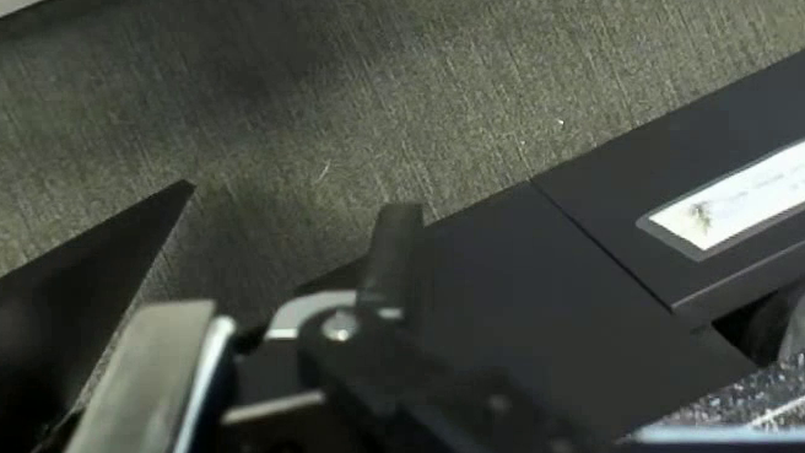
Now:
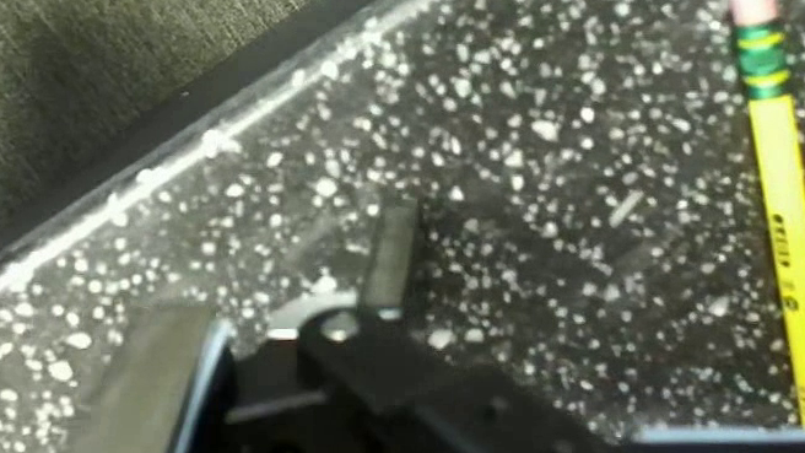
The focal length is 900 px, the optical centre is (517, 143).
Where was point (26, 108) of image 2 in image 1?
[196, 258]
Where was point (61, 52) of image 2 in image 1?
[237, 218]
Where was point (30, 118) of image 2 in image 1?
[197, 267]
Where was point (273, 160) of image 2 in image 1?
out of view
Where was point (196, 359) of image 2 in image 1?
on the gripper
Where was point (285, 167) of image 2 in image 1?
out of view
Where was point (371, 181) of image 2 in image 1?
out of view
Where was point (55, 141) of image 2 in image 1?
[212, 289]
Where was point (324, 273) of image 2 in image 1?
out of view
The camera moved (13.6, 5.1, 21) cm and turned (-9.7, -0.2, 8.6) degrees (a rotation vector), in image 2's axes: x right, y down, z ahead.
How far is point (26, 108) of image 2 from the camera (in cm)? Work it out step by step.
Match in image 1: (196, 258)
Lens distortion: small
With the camera's turn undone = (196, 258) rotated by (9.7, 0.2, -8.6) degrees = (212, 151)
Parallax in x = 212 − 26 = 186 px
Pixels from centre = 212 − 517 = -305 px
Depth = (focal length × move right − pixels from centre × move ahead) / parallax = (900 × 13.6 − (-305) × 21) / 186 = (12240 − (-6405)) / 186 = 18645 / 186 = 100.2 cm
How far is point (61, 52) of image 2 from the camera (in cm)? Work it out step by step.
Match in image 1: (237, 218)
Lens distortion: small
With the camera's turn undone = (237, 218) rotated by (9.7, 0.2, -8.6) degrees = (244, 107)
Parallax in x = 244 − 61 = 183 px
Pixels from centre = 244 − 517 = -273 px
Depth = (focal length × move right − pixels from centre × move ahead) / parallax = (900 × 13.6 − (-273) × 21) / 183 = (12240 − (-5733)) / 183 = 17973 / 183 = 98.2 cm
